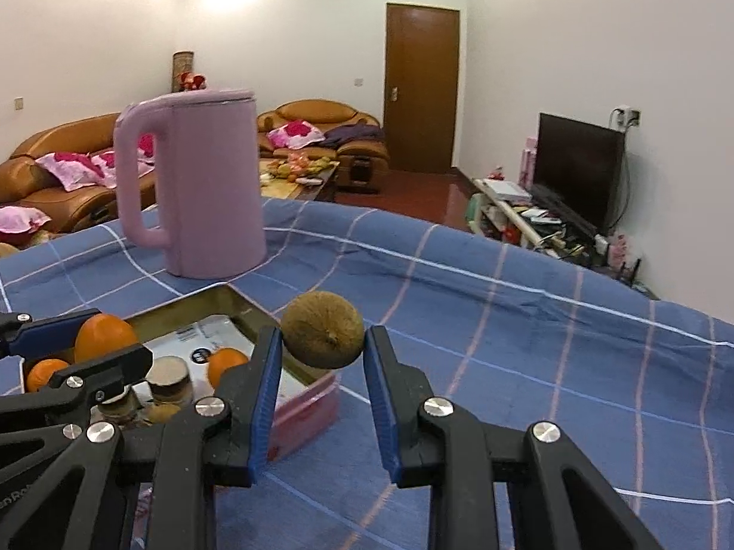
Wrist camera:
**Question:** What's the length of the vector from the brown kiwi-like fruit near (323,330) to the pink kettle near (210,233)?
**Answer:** Looks like 12.7 inches.

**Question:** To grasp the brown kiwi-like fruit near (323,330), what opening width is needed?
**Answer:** Best guess: 1.0 inches.

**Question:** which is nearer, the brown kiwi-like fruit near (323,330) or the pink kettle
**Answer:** The brown kiwi-like fruit is closer.

